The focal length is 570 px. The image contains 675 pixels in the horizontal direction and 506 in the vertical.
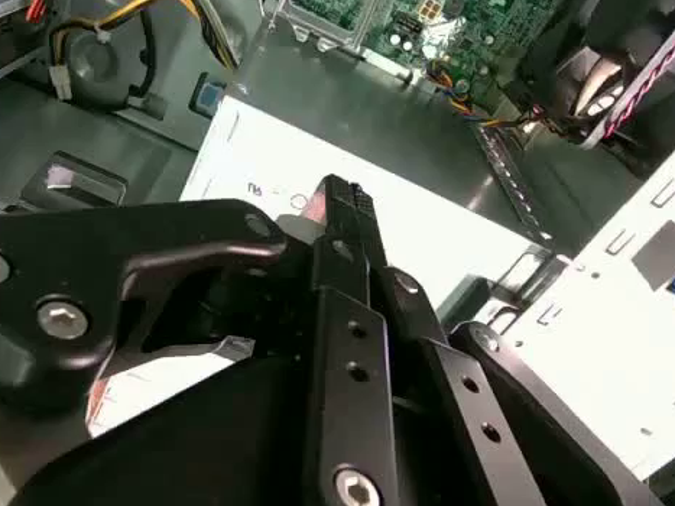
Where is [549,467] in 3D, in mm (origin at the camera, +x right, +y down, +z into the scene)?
(37, 37, 102)

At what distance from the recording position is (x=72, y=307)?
0.238 feet

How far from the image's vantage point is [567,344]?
1.535ft

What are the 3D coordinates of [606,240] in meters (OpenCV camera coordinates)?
(0.095, -0.004, 0.208)

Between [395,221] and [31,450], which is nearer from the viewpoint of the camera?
[31,450]

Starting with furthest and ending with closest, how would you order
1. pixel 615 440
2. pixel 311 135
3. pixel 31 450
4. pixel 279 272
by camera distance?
pixel 615 440, pixel 311 135, pixel 279 272, pixel 31 450

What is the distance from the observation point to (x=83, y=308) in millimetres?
73

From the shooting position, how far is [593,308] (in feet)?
1.471

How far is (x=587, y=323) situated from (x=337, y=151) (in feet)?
1.082

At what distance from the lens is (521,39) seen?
318 millimetres

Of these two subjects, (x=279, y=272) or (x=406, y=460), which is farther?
(x=279, y=272)

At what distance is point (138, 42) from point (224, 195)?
16.9 centimetres

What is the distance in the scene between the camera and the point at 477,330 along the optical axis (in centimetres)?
12.4

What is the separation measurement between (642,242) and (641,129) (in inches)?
1.55

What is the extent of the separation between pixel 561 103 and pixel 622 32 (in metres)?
0.037

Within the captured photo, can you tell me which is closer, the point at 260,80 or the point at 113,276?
the point at 113,276

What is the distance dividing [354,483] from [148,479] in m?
0.023

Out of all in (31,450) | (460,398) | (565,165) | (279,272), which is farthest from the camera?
(565,165)

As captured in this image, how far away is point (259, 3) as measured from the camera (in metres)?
0.317

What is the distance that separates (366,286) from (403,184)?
10.5 cm

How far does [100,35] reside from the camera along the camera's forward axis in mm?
270

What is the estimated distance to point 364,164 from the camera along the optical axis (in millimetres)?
208

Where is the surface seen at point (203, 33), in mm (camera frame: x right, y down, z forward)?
(-71, -116, 297)
